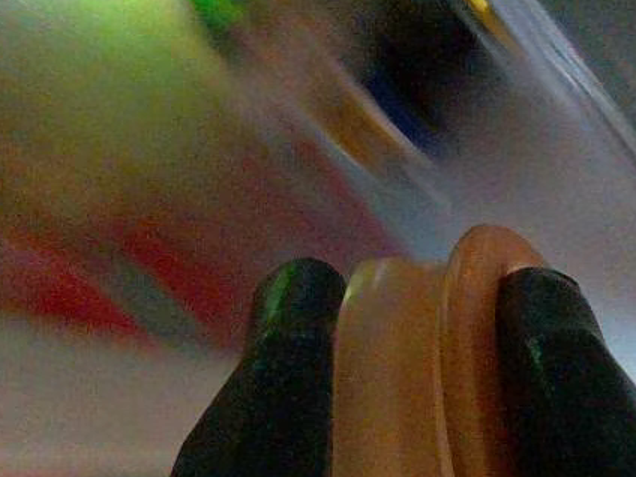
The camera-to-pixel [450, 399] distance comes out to seventy-two millimetres.
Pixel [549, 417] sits sixty-two millimetres from the camera.
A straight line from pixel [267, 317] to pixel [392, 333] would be seventeen millimetres long.
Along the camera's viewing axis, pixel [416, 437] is seventy-one millimetres out.
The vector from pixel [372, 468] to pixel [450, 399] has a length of twelve millimetres.
